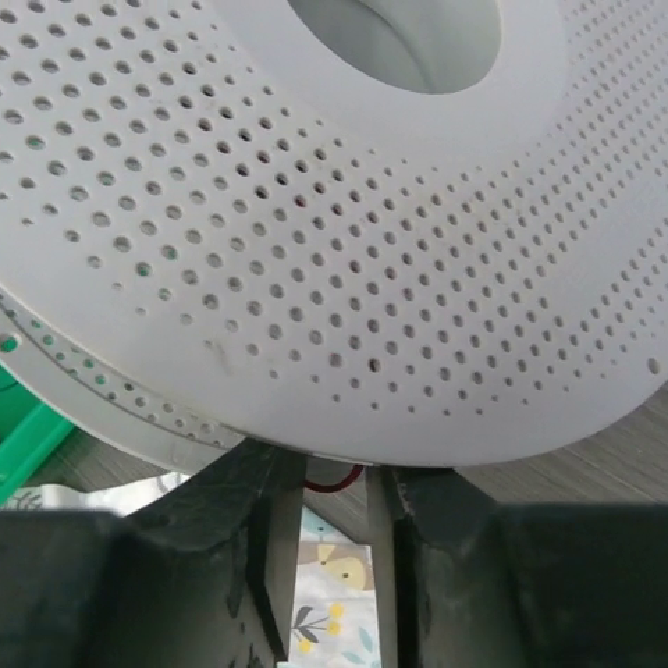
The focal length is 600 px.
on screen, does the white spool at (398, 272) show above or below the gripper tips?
above

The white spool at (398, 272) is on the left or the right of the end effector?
right

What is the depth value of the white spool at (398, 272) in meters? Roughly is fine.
0.10

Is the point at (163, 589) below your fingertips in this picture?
yes

